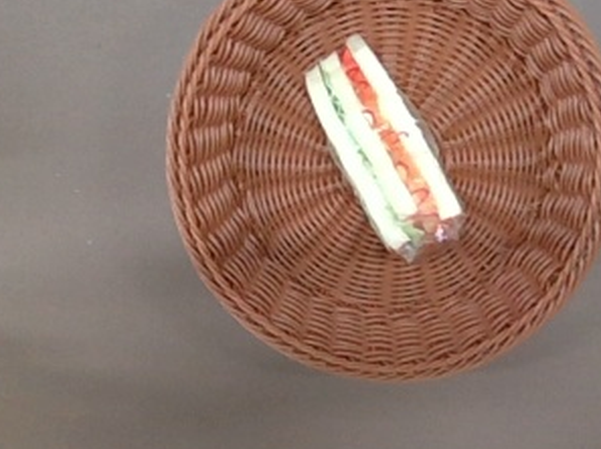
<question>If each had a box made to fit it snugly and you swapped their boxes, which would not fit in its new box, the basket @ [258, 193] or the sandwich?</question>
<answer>the basket</answer>
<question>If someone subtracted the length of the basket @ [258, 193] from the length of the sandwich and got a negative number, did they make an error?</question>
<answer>no</answer>
